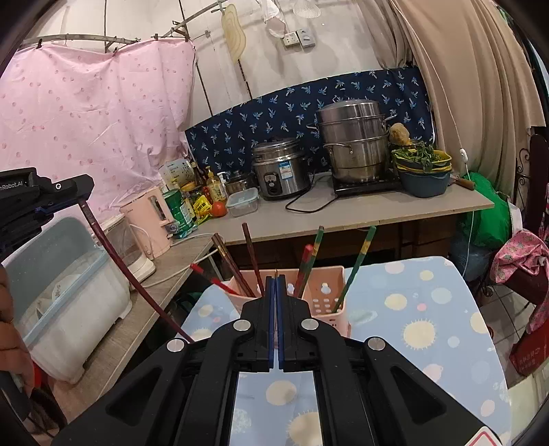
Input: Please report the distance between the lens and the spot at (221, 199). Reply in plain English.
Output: 113.4 cm, roughly.
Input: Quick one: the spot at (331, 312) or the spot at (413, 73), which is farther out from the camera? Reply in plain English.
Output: The spot at (413, 73) is farther.
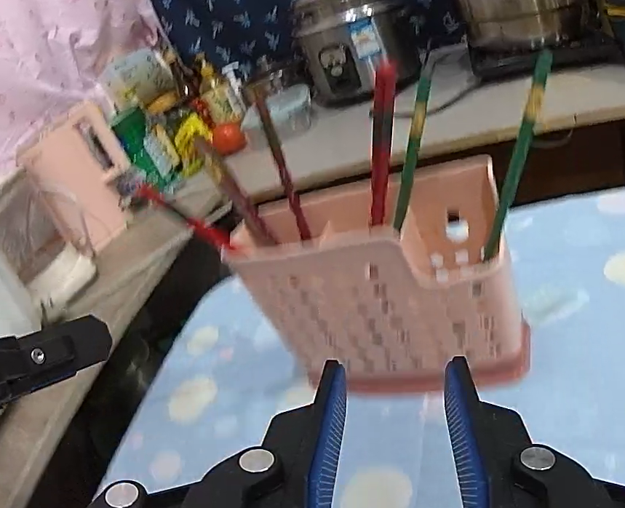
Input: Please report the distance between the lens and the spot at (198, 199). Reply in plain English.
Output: 73.6 cm, roughly.
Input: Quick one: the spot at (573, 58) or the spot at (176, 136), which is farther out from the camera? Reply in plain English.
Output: The spot at (176, 136) is farther.
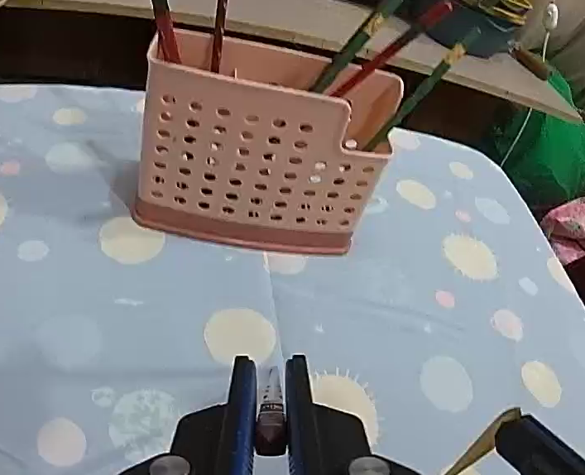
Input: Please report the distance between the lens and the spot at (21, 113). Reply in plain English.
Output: 45.4 cm, roughly.
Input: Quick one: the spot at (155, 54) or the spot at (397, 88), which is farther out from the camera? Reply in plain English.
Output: The spot at (397, 88) is farther.
